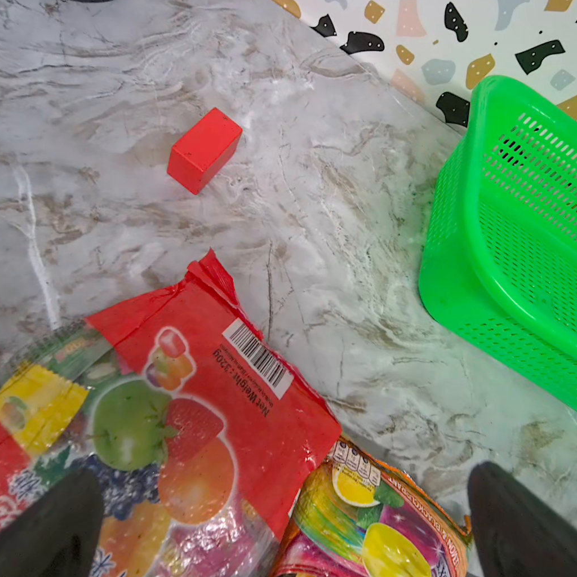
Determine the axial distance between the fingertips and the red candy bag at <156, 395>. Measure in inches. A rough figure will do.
3 inches.
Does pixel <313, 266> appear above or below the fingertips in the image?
Above.
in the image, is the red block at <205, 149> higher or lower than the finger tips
Higher.
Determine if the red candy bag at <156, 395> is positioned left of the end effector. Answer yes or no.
Yes.
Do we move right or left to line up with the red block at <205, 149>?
Left.
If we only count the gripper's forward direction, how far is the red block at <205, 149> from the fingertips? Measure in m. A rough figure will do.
0.22 meters.
